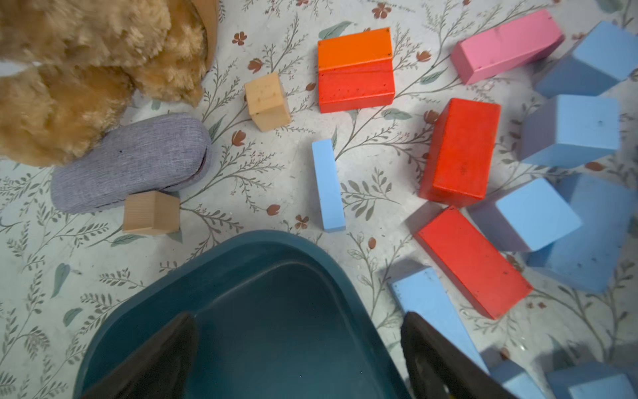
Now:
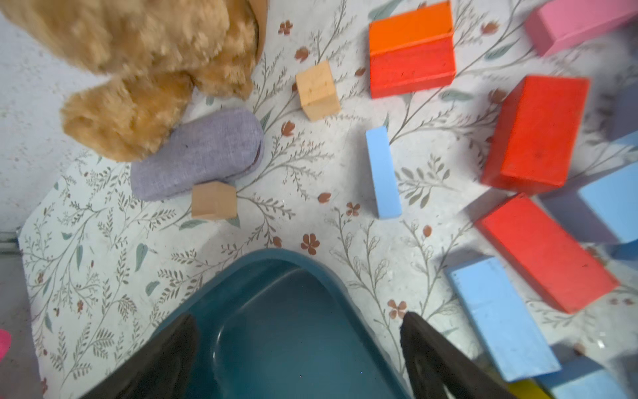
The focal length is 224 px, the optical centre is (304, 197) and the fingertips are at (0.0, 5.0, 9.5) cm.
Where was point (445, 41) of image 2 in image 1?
[386, 63]
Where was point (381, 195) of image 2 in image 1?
[326, 207]
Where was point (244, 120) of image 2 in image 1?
[188, 126]
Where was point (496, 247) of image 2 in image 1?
[432, 258]
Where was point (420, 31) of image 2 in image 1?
[364, 53]
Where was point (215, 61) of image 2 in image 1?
[156, 62]
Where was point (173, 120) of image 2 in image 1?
[107, 122]
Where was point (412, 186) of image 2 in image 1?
[358, 199]
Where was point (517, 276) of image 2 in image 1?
[451, 285]
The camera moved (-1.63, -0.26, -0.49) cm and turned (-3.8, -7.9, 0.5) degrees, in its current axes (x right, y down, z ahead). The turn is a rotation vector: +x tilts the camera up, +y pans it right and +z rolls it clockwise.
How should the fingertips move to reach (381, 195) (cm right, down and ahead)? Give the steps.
In image 1: (326, 207)
Lens distortion: small
Corrected for the turn = (326, 207) rotated by (3.8, 7.9, -0.5) degrees = (358, 192)
Disparity in x = 358 − 381 = -23 px
Pixels from centre = 358 − 304 = 54 px
Depth = (focal length × move right − pixels from centre × move ahead) / disparity = (224 × (-1.63) − 54 × (-0.49)) / (-23) = (-365.12 − (-26.46)) / (-23) = -338.66 / (-23) = 14.7 cm
Right of the camera = (x − centre x) × depth / focal length = (381 − 304) × 14.7 / 224 = 5.1 cm
Down from the camera = (y − centre y) × depth / focal length = (195 − 197) × 14.7 / 224 = -0.1 cm
Offset = (right, down, depth) − fingertips = (5.1, -0.1, 14.7) − (0.0, 5.0, 9.5) = (5.1, -5.1, 5.2) cm
If I closed now, would that point be between the fingertips? no
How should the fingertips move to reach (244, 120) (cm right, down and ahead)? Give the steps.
In image 1: (188, 126)
Lens distortion: small
Corrected for the turn = (188, 126) rotated by (3.8, 7.9, -0.5) degrees = (222, 115)
Disparity in x = 222 − 244 = -22 px
Pixels from centre = 222 − 304 = -82 px
Depth = (focal length × move right − pixels from centre × move ahead) / disparity = (224 × (-1.63) − (-82) × (-0.49)) / (-22) = (-365.12 − 40.18) / (-22) = -405.3 / (-22) = 18.4 cm
Right of the camera ≈ -4.9 cm
Down from the camera ≈ -5.9 cm
Offset = (right, down, depth) − fingertips = (-4.9, -5.9, 18.4) − (0.0, 5.0, 9.5) = (-4.9, -10.9, 8.9) cm
If I closed now, would that point be between the fingertips? no
